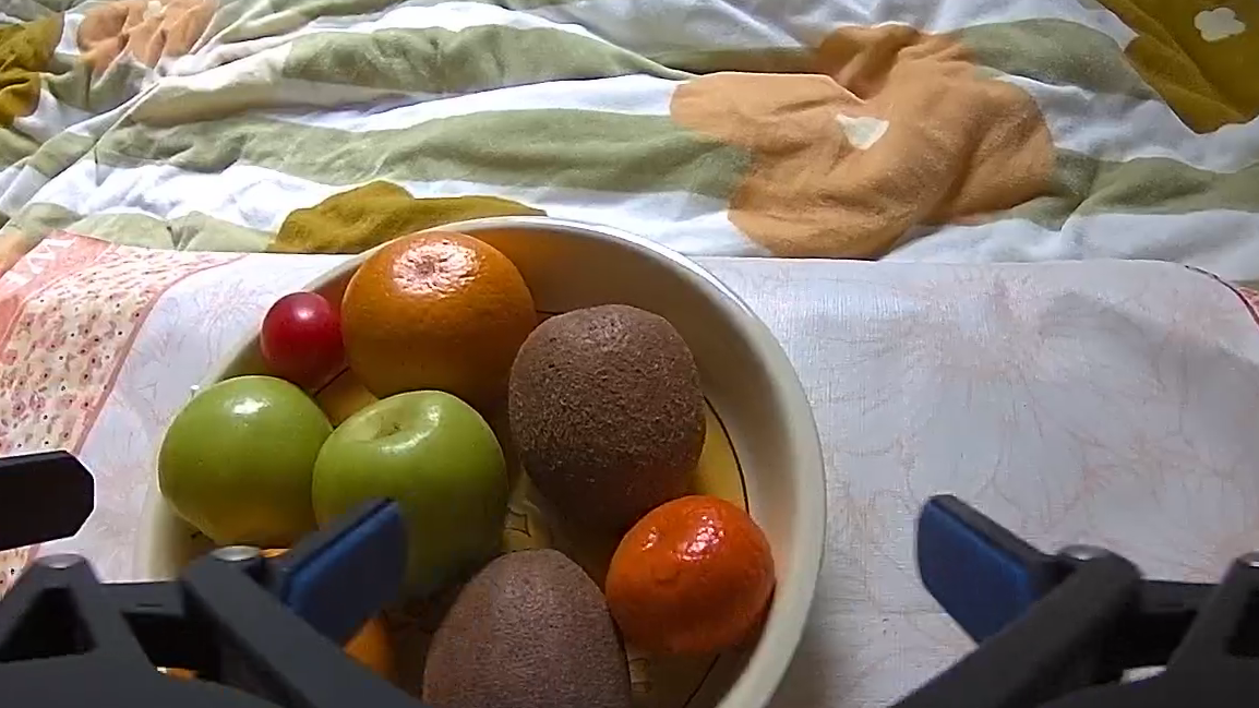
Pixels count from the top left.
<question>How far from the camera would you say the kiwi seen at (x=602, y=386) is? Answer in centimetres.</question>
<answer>20.5</answer>
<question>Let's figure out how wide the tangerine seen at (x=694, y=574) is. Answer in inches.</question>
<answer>1.5</answer>
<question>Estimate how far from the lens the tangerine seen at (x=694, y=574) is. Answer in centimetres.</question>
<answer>17.2</answer>
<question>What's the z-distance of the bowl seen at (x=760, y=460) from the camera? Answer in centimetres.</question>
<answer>21.1</answer>
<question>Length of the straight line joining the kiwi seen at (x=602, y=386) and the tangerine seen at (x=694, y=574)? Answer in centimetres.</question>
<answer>5.5</answer>
